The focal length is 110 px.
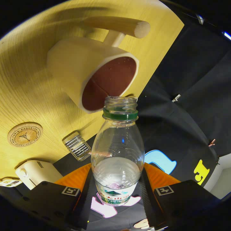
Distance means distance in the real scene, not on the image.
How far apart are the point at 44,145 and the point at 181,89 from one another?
1.100 metres

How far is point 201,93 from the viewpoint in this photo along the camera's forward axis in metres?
0.705

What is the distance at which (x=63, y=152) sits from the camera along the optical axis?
0.456 m

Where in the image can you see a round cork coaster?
(25, 134)

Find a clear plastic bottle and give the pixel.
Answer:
(118, 151)

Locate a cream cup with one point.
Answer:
[92, 72]

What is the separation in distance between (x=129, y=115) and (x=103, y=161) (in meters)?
0.057

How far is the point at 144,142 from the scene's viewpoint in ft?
2.312

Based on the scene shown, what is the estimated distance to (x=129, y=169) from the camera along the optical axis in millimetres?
91

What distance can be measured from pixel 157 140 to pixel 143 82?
19.69 inches

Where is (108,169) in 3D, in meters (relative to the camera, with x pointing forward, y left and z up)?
(0.092, 0.007, -0.062)

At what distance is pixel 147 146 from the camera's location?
2.265 feet

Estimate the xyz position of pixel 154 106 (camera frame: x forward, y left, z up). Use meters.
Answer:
(0.931, -0.365, 0.101)

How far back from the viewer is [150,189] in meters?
0.068

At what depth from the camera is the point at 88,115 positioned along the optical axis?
1.253 ft

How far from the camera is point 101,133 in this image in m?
0.102

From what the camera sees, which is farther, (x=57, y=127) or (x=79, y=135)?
(x=79, y=135)

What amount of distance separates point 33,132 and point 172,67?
1084 millimetres

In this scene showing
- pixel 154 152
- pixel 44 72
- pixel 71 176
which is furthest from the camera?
pixel 154 152

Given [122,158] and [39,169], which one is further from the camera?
[39,169]

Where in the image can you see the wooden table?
(15, 86)
